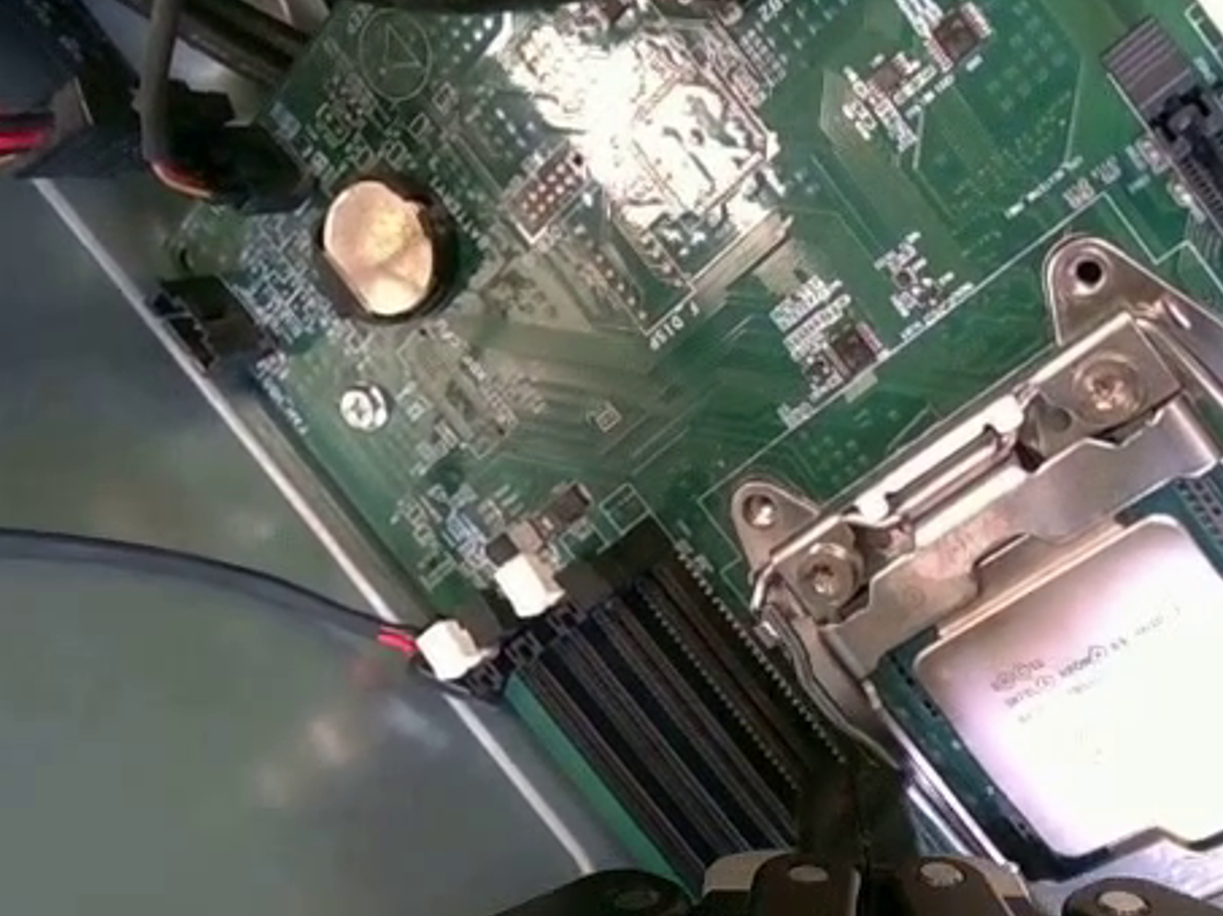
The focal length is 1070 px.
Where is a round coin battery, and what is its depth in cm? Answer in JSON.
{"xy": [384, 247], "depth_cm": 16.0}
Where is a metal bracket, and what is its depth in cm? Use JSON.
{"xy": [989, 509], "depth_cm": 14.0}
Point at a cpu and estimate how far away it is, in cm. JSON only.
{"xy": [1124, 684], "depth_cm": 14.1}
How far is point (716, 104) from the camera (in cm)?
14.2
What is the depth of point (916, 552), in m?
0.145
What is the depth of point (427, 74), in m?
0.154
